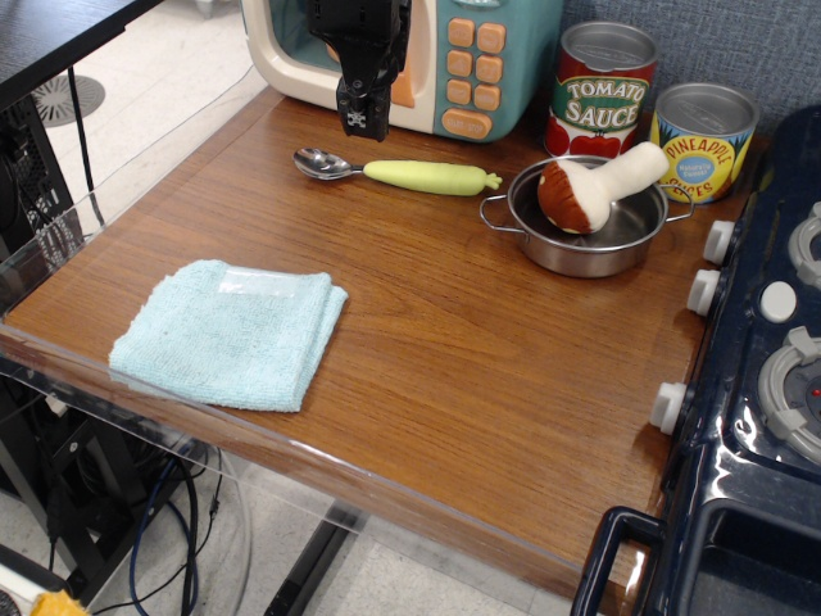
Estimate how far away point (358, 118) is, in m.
0.446
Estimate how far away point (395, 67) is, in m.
0.515
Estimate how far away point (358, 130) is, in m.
0.485
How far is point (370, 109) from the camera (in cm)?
45.1
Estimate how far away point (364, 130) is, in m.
0.484
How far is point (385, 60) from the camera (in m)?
0.511
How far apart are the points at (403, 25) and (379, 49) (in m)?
0.052
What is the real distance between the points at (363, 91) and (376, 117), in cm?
3.2
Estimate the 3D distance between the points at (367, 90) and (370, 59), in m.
0.022
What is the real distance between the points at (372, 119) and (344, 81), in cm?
2.8
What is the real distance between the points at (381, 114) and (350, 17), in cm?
5.6
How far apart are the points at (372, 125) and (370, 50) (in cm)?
5.2
